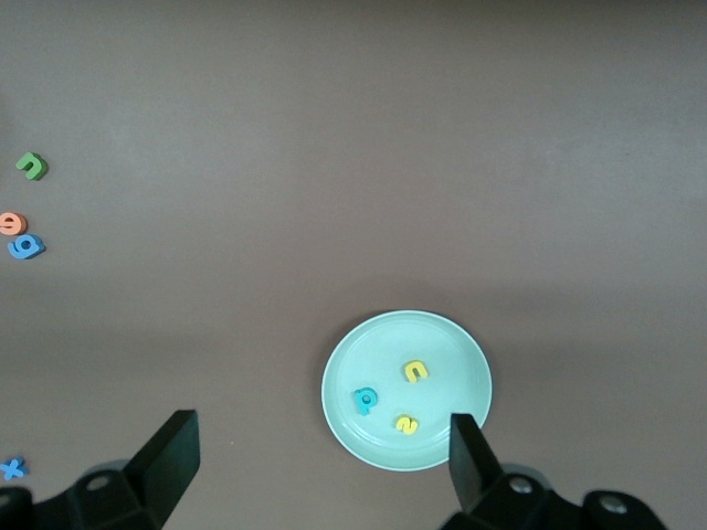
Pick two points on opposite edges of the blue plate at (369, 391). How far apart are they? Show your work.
Real span ≈ 19.7 cm
Edges: (346, 448), (463, 330)
Apparent span = √((463 - 346)² + (448 - 330)²) = 166 px
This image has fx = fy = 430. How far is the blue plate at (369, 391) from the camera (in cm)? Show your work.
Depth = focal length × real span / apparent span = 430 × 19.7 / 166 = 51.0 cm
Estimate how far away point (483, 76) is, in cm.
46.9
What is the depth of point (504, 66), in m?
0.47
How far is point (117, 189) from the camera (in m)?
0.48
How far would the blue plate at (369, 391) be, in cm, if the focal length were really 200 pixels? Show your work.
Depth = focal length × real span / apparent span = 200 × 19.7 / 166 = 23.7 cm
